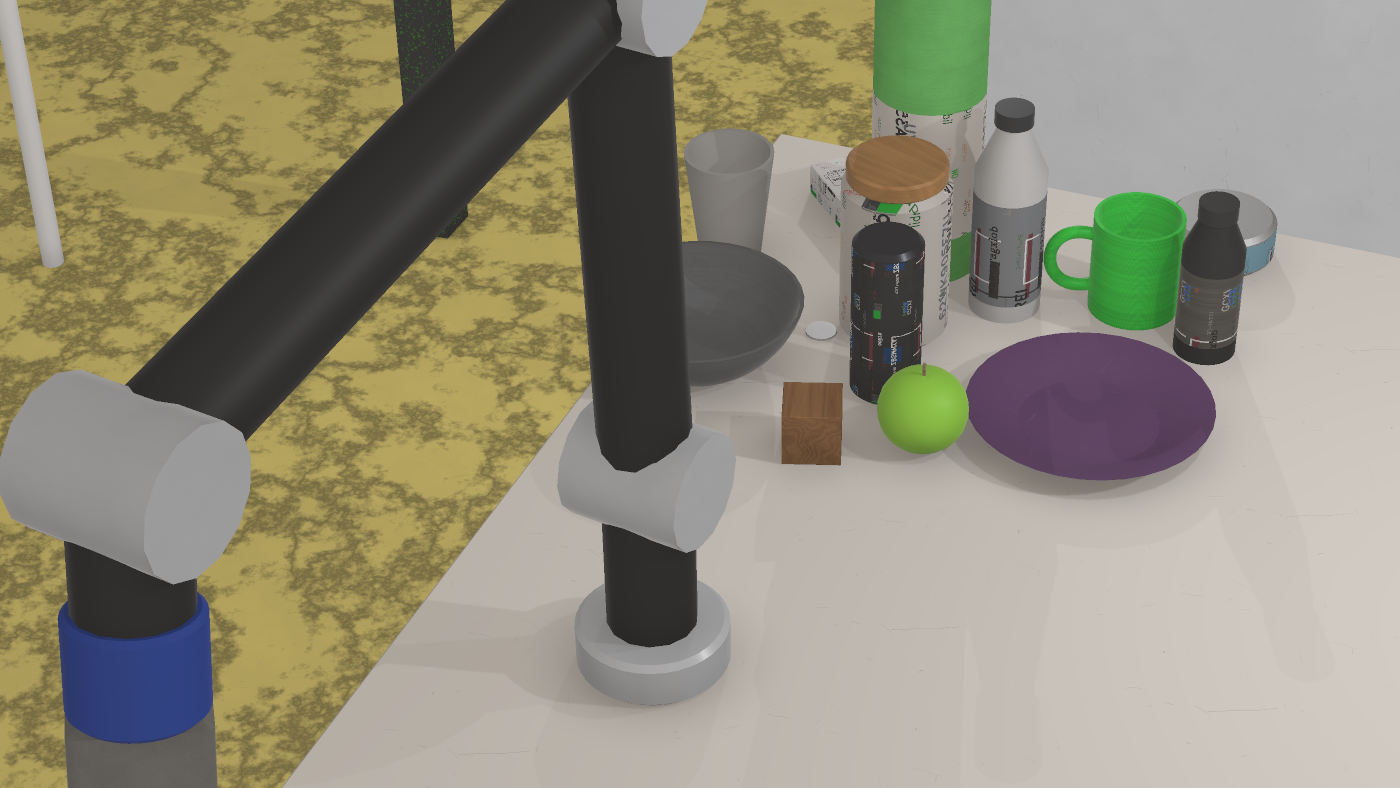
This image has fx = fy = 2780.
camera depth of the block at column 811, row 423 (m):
2.00
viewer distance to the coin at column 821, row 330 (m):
2.15
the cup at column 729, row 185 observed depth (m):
2.18
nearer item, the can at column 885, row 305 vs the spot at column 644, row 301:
spot at column 644, row 301
